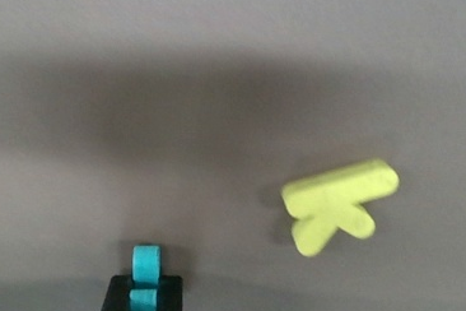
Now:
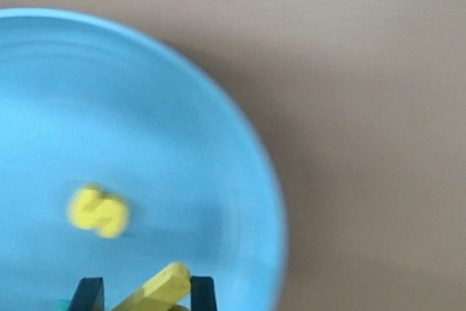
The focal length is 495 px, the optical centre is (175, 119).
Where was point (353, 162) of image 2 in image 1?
out of view
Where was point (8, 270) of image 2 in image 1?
out of view
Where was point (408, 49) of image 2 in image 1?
out of view
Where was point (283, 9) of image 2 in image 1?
out of view
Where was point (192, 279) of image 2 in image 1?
on the gripper
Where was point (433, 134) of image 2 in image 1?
out of view
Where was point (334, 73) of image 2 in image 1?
out of view
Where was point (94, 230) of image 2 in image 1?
out of view
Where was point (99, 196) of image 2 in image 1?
out of view
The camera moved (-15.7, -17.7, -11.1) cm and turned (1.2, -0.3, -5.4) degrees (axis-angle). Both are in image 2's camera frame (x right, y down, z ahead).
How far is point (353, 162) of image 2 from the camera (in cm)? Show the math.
In image 1: out of view, so can't triangulate
Estimated depth ≈ 21.9 cm
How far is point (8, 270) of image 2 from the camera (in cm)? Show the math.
In image 1: out of view, so can't triangulate
Estimated depth ≈ 23.2 cm
